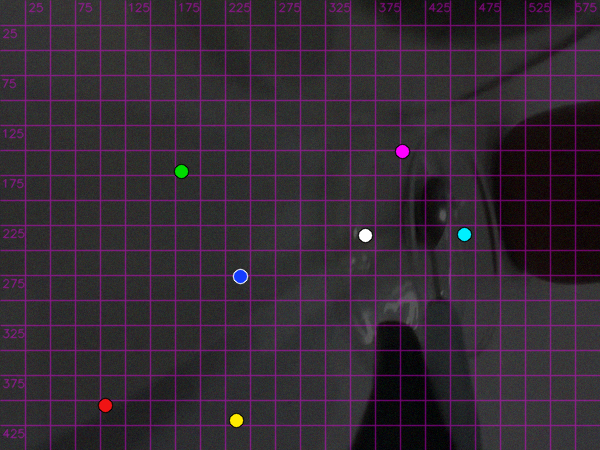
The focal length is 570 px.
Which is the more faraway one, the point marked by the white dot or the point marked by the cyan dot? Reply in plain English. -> It's the point marked by the cyan dot.
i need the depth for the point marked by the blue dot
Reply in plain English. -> 13.9 cm from the camera.
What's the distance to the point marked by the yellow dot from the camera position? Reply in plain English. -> 13.3 cm, roughly.
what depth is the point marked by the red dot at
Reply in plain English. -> The camera is 10.7 cm from the point marked by the red dot.
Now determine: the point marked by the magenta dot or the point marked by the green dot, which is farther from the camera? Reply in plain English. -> The point marked by the magenta dot is the farther one.
